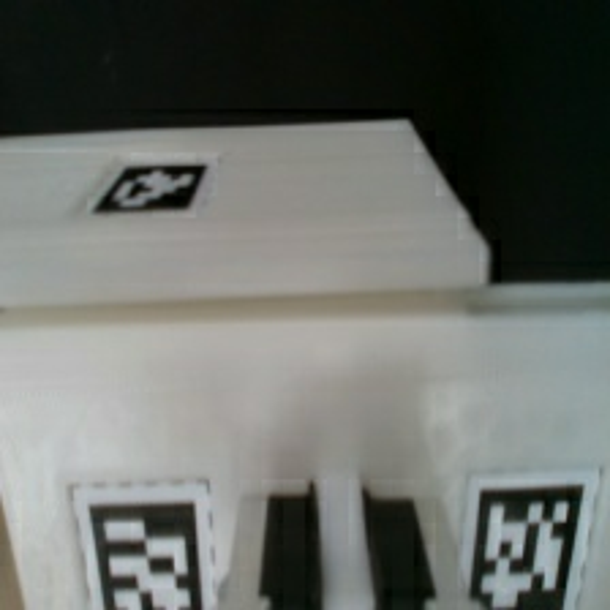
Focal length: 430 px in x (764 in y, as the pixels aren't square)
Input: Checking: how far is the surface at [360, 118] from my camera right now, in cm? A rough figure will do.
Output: The surface at [360, 118] sits about 12 cm away.
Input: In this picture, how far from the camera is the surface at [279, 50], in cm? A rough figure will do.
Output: The surface at [279, 50] sits about 12 cm away.
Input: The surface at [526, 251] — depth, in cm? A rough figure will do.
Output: Close to 13 cm.
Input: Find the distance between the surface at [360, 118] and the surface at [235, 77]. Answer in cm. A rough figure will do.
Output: It's about 4 cm.
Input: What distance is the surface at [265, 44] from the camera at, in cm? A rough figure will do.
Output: Estimated at 12 cm.
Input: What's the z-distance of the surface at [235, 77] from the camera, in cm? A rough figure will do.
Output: 12 cm from the camera.
